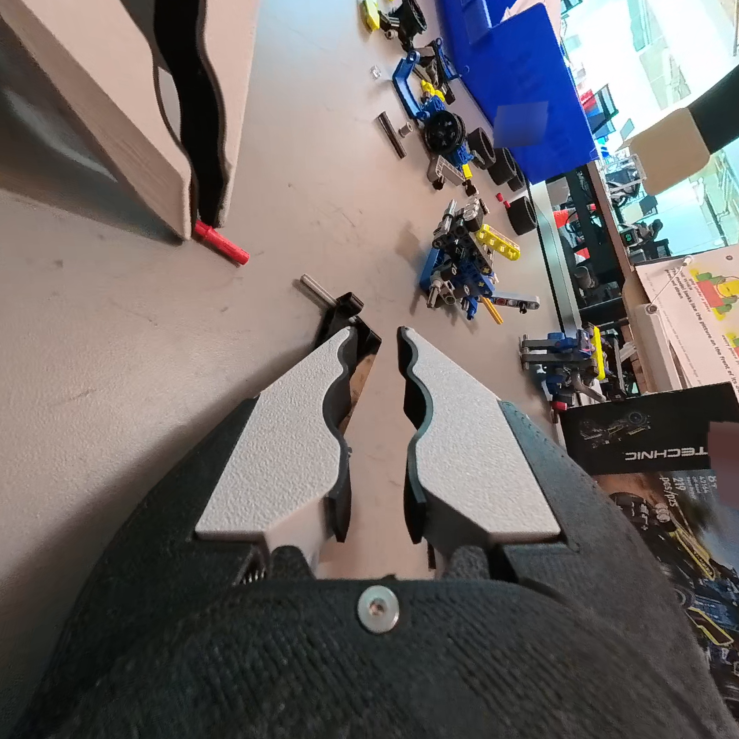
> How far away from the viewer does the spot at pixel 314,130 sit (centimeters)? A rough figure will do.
19 centimeters
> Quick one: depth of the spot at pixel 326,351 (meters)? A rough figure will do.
0.11 meters
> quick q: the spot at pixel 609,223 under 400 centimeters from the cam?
yes
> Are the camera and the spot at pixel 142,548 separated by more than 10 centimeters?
no
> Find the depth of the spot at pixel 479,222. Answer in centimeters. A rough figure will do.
21 centimeters
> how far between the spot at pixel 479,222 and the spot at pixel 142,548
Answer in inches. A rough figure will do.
8 inches
